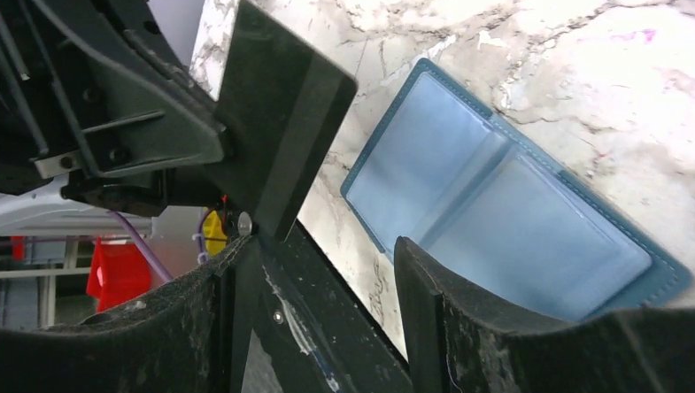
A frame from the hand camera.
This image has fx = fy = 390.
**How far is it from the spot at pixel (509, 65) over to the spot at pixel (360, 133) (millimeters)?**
109 millimeters.

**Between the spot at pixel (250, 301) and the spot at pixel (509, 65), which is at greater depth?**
The spot at pixel (509, 65).

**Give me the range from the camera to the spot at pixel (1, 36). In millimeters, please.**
164 millimeters.

